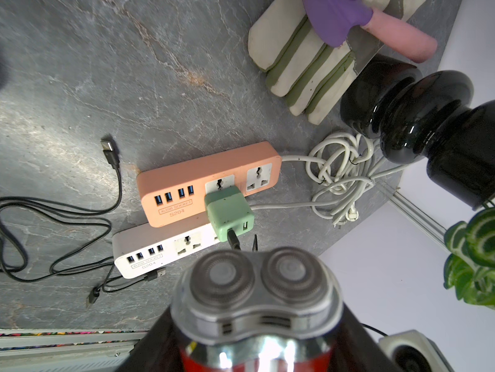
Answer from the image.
Q1. What depth does the camera see the green adapter at?
A1. 20.8 centimeters

Q2. For my lab report, what is the width of the green adapter?
A2. 4.2 centimeters

